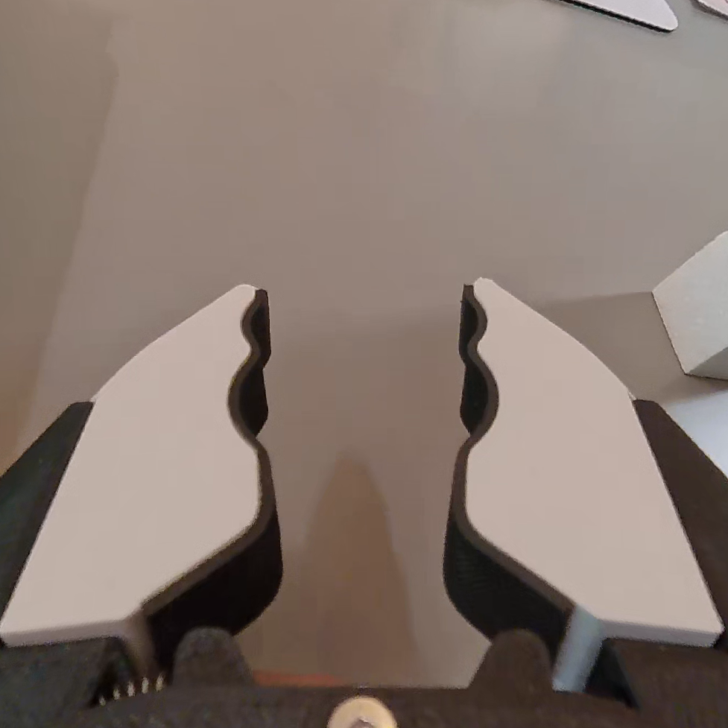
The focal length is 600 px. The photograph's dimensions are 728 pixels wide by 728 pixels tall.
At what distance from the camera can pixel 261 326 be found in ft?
0.402

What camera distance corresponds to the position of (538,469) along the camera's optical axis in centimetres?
8.1

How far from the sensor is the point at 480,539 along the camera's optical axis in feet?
0.237

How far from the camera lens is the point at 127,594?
6.7cm

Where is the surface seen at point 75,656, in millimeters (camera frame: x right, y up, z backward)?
(-29, -28, -62)

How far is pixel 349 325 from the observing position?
0.755ft

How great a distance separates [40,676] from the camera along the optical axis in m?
0.060

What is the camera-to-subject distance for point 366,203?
0.870 feet

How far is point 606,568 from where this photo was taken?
69mm

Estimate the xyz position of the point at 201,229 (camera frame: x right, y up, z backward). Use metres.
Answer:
(-0.062, 0.053, -0.228)

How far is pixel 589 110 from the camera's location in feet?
1.237

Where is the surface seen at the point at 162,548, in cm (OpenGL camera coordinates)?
(-2.3, -2.1, -7.1)
